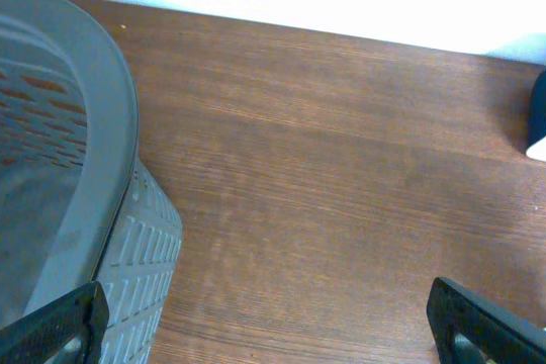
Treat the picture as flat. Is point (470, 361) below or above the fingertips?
In the picture, point (470, 361) is below the fingertips.

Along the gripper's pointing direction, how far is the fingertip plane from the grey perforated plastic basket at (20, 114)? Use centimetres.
Roughly 19.1 cm.

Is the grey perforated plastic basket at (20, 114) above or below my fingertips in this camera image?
The grey perforated plastic basket at (20, 114) appears above the fingertips in the camera image.

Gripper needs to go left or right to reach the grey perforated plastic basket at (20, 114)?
Left, no doubt.

